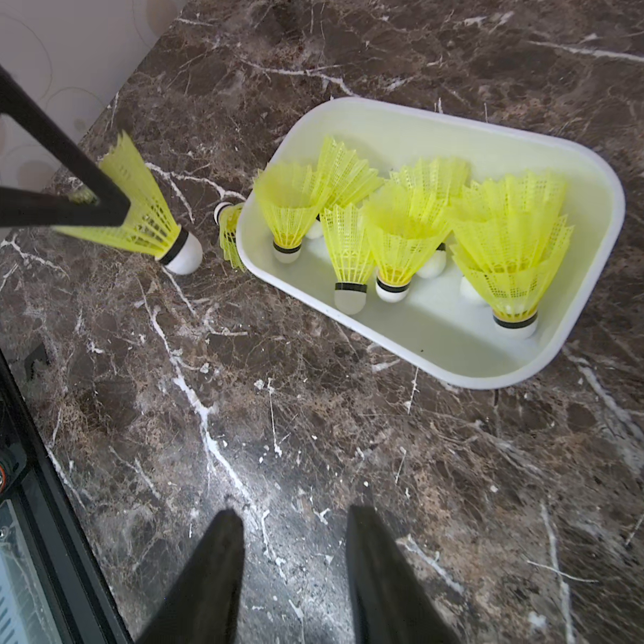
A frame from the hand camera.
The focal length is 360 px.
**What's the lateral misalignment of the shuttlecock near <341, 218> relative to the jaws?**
3.4 centimeters right.

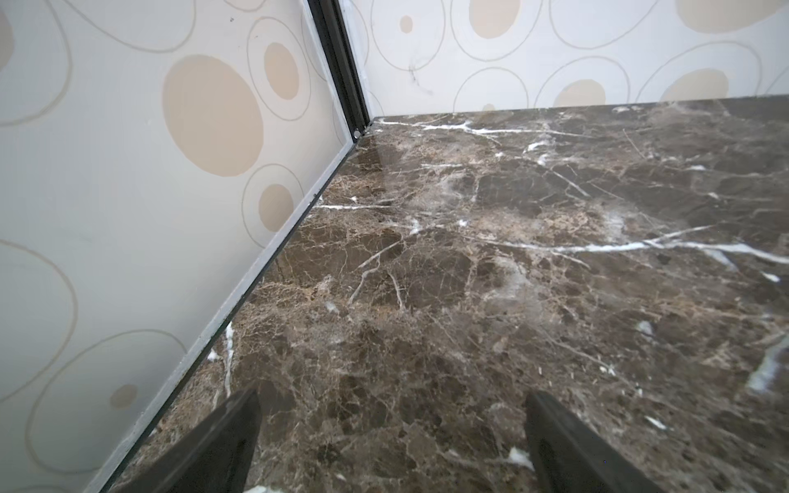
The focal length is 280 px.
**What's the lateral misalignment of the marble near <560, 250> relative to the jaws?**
12.9 centimeters right.

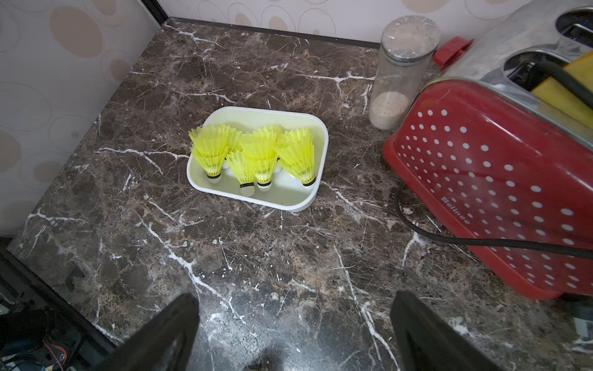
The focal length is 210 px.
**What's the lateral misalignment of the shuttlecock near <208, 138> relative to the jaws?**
16.1 centimeters left.

